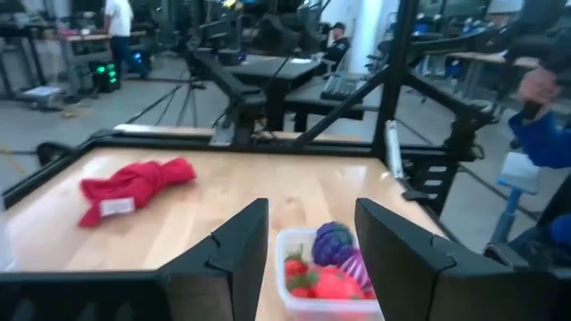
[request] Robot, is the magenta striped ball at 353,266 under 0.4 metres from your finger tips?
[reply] Yes
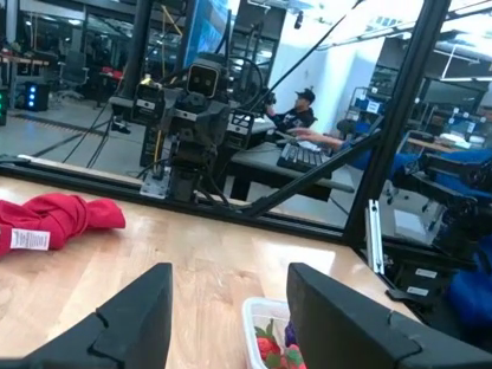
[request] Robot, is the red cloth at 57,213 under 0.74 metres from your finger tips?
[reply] Yes
